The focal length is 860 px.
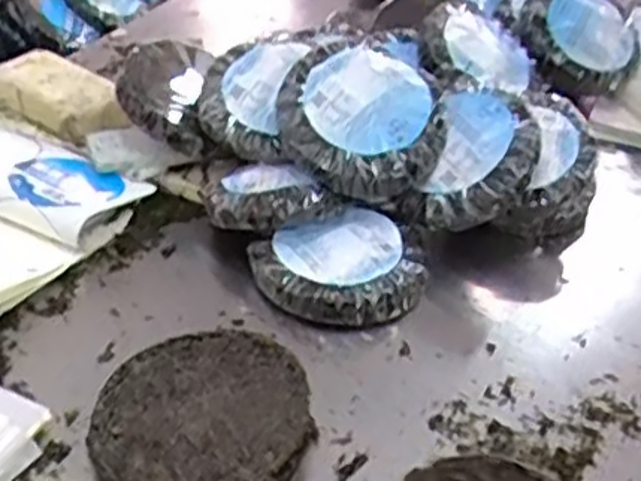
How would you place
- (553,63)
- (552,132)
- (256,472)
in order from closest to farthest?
1. (256,472)
2. (552,132)
3. (553,63)

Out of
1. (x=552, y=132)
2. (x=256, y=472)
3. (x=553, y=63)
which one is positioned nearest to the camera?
(x=256, y=472)

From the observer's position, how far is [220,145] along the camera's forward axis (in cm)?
103.9

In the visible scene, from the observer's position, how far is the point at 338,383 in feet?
2.874

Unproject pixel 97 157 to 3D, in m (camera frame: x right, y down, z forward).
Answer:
(-0.282, -0.105, 1.092)

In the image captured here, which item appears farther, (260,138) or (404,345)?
(260,138)

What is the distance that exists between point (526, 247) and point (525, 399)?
0.808 feet

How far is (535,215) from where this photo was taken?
3.351ft

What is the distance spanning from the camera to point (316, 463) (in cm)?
80.2

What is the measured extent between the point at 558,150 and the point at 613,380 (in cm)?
27.6

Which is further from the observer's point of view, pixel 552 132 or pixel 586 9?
pixel 586 9

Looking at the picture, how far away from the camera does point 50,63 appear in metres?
1.220

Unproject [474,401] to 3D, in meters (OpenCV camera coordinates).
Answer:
(0.155, 0.161, 0.862)

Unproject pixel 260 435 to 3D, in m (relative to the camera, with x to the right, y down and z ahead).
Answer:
(-0.053, 0.171, 0.757)

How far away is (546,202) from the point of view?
1.004 metres

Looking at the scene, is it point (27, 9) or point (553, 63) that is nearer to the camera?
point (553, 63)

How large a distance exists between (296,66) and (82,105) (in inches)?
11.91

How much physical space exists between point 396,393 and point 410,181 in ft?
0.821

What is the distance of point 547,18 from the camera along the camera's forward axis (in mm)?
1229

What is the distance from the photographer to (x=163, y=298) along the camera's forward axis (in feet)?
3.173

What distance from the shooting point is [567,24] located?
121.5cm

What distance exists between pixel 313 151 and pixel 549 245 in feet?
1.039

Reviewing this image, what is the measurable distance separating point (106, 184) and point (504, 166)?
1.558ft
